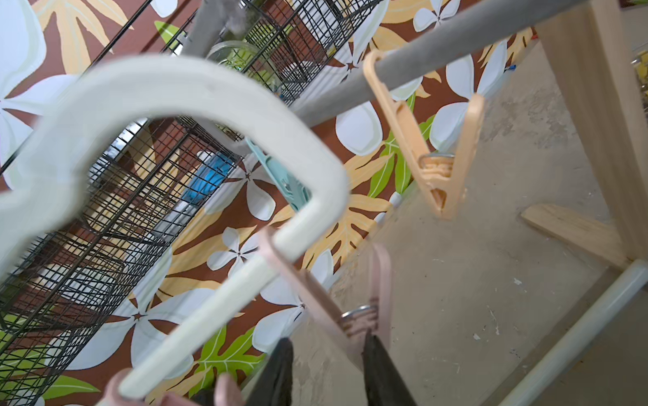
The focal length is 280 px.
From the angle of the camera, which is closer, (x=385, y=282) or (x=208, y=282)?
(x=385, y=282)

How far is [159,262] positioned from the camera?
436mm

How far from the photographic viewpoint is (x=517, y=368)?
0.845ft

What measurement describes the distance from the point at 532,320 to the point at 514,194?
15.2cm

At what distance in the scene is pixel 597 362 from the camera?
22.4 centimetres

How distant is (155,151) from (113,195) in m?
0.081

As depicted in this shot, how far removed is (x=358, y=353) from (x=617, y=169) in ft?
0.623

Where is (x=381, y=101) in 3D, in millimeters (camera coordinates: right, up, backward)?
(21, 35, -101)

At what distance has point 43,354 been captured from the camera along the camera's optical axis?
1.305 feet

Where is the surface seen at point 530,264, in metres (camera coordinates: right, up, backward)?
(0.225, -0.062, -0.297)

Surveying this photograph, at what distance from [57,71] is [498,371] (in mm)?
565

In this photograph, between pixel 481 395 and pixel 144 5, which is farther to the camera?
pixel 144 5

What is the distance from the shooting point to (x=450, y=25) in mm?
78

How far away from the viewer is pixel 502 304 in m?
0.295

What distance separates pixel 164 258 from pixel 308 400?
29.1 centimetres

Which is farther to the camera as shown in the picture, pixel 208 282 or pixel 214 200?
pixel 208 282

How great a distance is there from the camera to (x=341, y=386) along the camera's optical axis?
1.234 feet

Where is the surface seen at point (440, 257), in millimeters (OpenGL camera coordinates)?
(161, -70, -380)

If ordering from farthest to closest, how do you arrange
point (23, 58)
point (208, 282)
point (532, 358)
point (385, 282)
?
point (208, 282) > point (23, 58) > point (532, 358) > point (385, 282)

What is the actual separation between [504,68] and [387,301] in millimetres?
614

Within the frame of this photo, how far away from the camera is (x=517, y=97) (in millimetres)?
444

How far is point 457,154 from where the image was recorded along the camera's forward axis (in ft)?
0.338

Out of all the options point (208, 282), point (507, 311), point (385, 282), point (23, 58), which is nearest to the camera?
point (385, 282)
